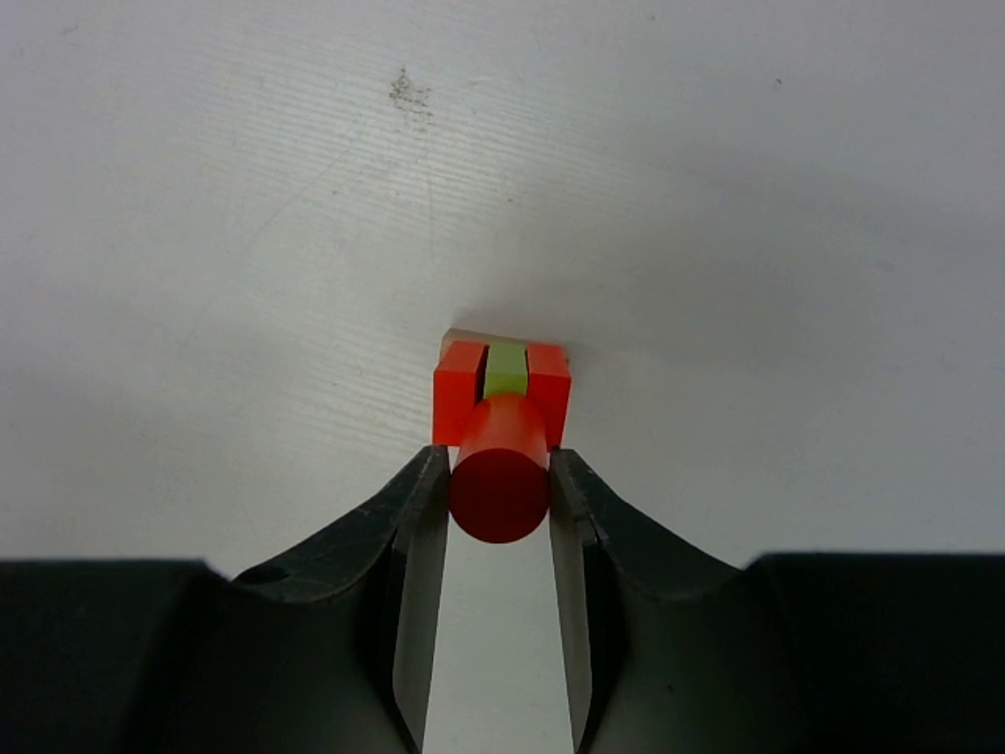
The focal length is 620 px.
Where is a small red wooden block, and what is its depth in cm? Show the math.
Pixel: (462, 365)
Opposite edges: (434, 390), (479, 396)
Apparent span = sqrt((479 - 434)**2 + (396 - 390)**2) = 45 px
True span ~ 1.4 cm
Distance = focal length * true span / apparent span = 620 * 1.4 / 45 = 19.3 cm
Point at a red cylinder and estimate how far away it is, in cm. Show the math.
Pixel: (500, 494)
Opposite edges: (454, 468), (547, 468)
Apparent span = 547 - 454 = 93 px
True span ~ 2.1 cm
Distance = focal length * true span / apparent span = 620 * 2.1 / 93 = 14.0 cm
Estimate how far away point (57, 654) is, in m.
0.033
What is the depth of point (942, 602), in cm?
3.2
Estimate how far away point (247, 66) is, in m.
0.236
